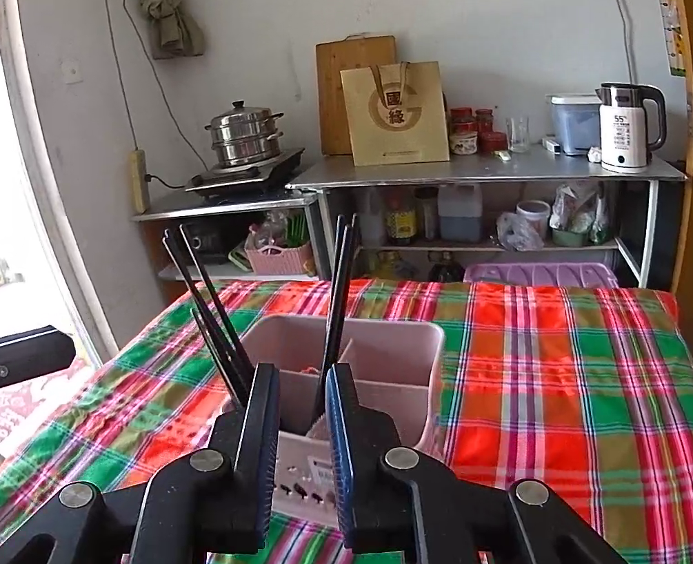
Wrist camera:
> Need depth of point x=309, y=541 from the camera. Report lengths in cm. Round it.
29 cm
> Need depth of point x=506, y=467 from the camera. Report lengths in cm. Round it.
32 cm
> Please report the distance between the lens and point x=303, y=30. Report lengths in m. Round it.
1.43 m
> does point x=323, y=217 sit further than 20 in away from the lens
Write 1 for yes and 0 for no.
1
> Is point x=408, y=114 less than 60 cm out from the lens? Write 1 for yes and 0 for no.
0
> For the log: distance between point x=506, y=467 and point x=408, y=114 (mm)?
1131 mm
